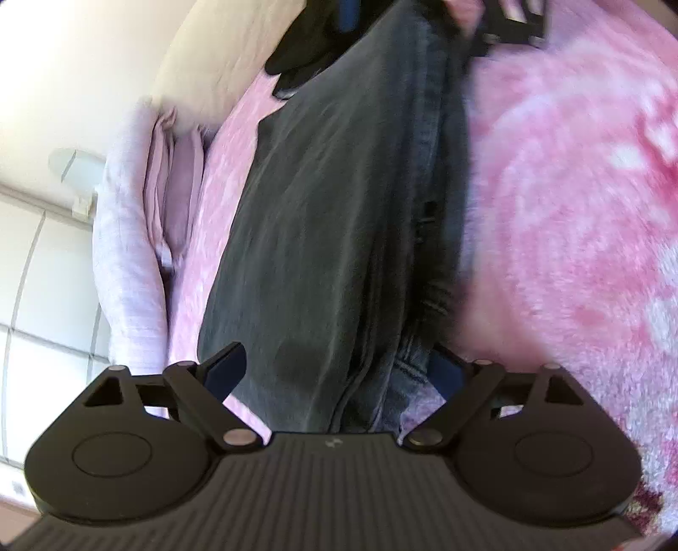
How much farther away does point x=225, y=120 sit than point x=459, y=290 (meters)? Round it. Answer in a sentence.
=> The extra depth of point x=225, y=120 over point x=459, y=290 is 0.63 m.
Which of point x=403, y=249 and point x=199, y=105 is the camera farther from? Answer in a sentence.
=> Of point x=403, y=249 and point x=199, y=105, the one farther from the camera is point x=199, y=105.
How far into the scene is point x=423, y=98, counting from the camera (meters)? Round it. Answer in a sentence.
=> The camera is separated from point x=423, y=98 by 0.14 m.
Camera-to-point x=397, y=189 range (meters)? Round it. Answer in a sentence.
=> In this image, the depth of point x=397, y=189 is roughly 0.13 m.
So is point x=115, y=124 further from the camera than 2 m, would you say? True or false?
=> False
